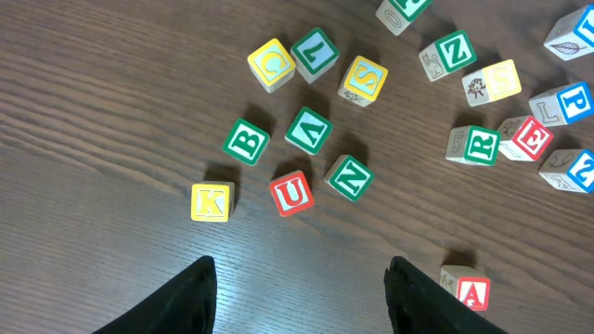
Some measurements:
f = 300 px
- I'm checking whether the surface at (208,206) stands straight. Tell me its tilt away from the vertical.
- Approx. 89 deg
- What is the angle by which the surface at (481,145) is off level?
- Approx. 2 deg
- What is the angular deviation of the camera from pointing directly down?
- Approx. 4 deg
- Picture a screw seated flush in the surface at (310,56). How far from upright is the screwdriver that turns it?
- Approx. 0 deg
